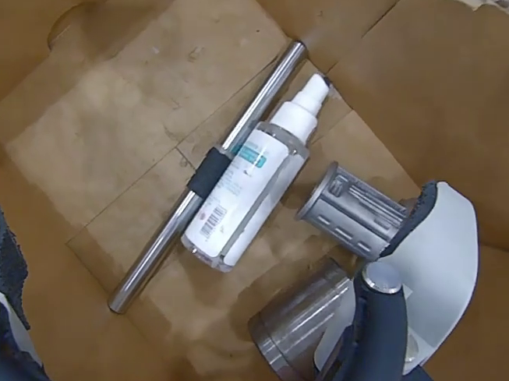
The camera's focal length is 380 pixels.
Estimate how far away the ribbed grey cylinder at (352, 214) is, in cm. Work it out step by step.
Actual span ≈ 3.8 cm
Edges: (337, 240), (371, 186)
Span in the image = √((371 − 337)² + (240 − 186)²) = 64 px
Distance = focal length × actual span ÷ span in the image = 380 × 3.8 ÷ 64 = 22.6 cm
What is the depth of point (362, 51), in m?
0.190
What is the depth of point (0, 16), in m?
0.211
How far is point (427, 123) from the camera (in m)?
0.185
